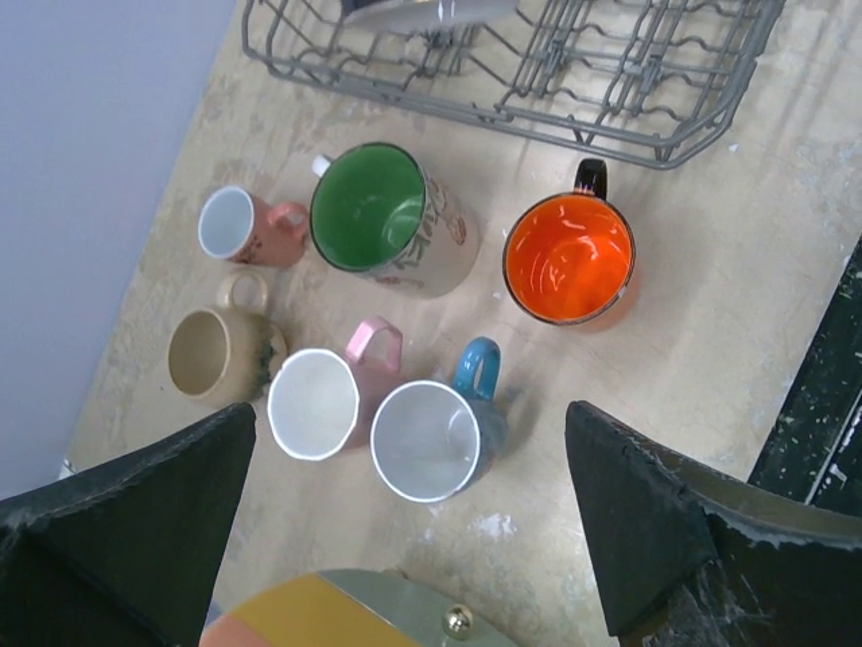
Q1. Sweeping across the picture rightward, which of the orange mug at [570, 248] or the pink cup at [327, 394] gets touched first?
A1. the pink cup

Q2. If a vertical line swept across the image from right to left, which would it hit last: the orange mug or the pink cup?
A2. the pink cup

